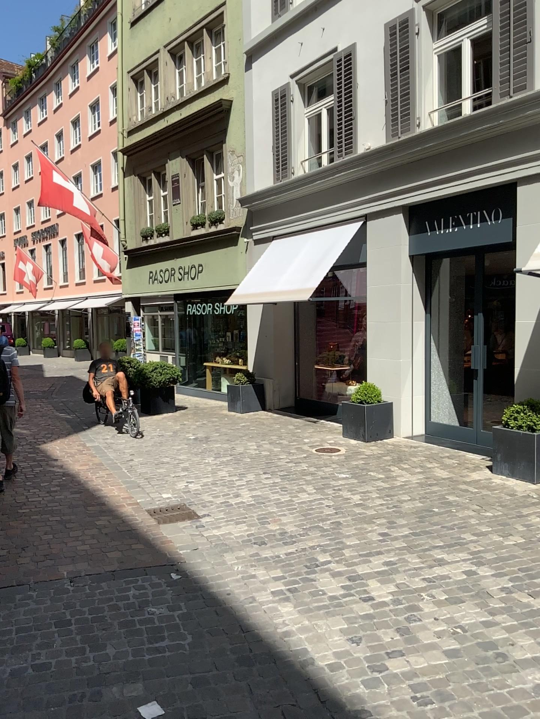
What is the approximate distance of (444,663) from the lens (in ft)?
9.55

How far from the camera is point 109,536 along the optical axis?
15.2ft

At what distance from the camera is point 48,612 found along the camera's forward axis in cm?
338

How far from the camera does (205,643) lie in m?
3.07

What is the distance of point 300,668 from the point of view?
2.88 m

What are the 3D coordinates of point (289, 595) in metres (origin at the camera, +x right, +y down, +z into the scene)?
(0.11, 1.43, 3.59)

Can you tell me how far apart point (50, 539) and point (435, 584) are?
2839 millimetres

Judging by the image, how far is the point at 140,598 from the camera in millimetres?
3572

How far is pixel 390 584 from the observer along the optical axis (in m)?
3.73

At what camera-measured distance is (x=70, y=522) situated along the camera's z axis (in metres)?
4.95

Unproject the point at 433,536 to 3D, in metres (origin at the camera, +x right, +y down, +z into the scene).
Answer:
(1.21, 1.33, 4.47)

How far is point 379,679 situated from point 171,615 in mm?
1208

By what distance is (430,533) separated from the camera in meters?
4.51

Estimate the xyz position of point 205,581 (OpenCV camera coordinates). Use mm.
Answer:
(-418, 1423, 3805)
